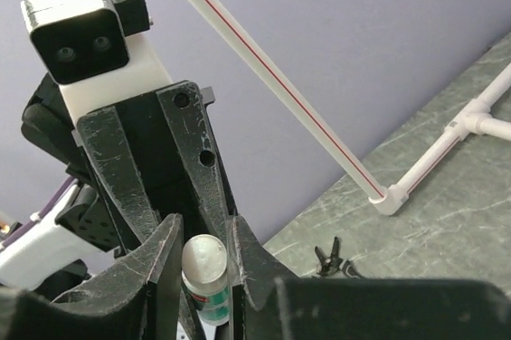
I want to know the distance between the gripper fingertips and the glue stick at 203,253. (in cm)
2.3
